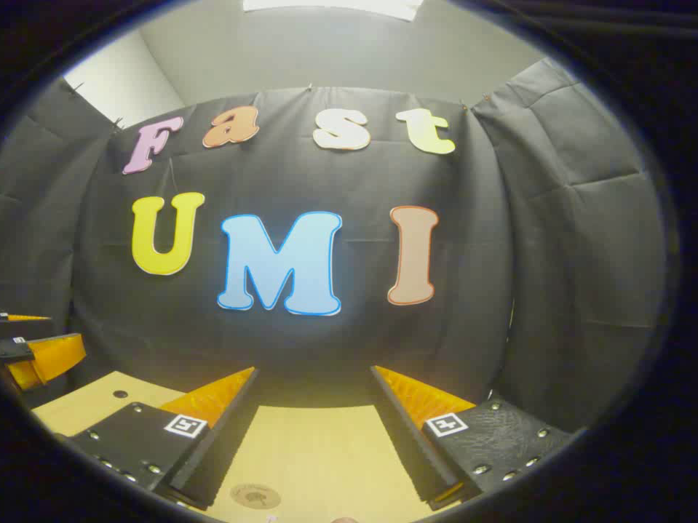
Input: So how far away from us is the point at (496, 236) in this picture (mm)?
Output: 683
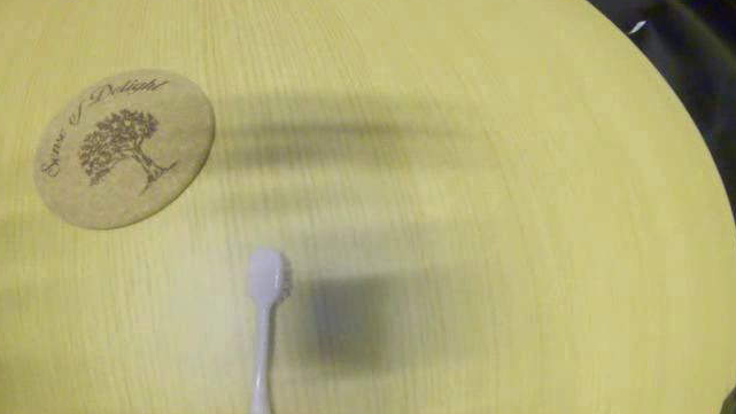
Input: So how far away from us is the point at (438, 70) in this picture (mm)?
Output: 205
